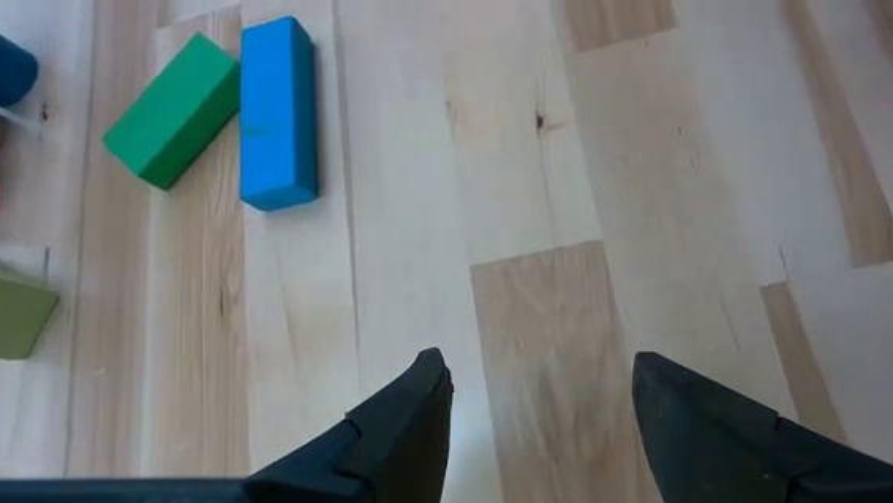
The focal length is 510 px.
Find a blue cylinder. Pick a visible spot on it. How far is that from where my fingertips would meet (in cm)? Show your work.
Where the fingertips would meet: at (542, 379), depth ≈ 11.0 cm
Blue cylinder: at (10, 62), depth ≈ 23.4 cm
Forward = object depth - fingertip depth = 23.4 - 11.0 = 12.4 cm
Right of the fingertips ≈ -23.3 cm
Down from the fingertips ≈ -12.4 cm
Straight-line distance = √(forward² + right² + down²) = √(12.4² + (-23.3)² + (-12.4)²) = 29.2 cm
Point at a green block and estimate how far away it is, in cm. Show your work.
Position in the image: (185, 105)
Opposite edges: (129, 169), (232, 55)
Size in the image = √((232 - 129)² + (169 - 55)²) = 154 px
Real size ≈ 6.1 cm
Distance from the camera = focal length × real size / size in the image = 510 × 6.1 / 154 = 20.2 cm
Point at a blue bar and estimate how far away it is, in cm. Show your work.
Position in the image: (277, 49)
Opposite edges: (241, 114), (315, 114)
Size in the image = 315 - 241 = 74 px
Real size ≈ 2.7 cm
Distance from the camera = focal length × real size / size in the image = 510 × 2.7 / 74 = 18.6 cm
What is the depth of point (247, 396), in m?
0.182
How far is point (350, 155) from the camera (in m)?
0.199
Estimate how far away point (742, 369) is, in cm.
15.3
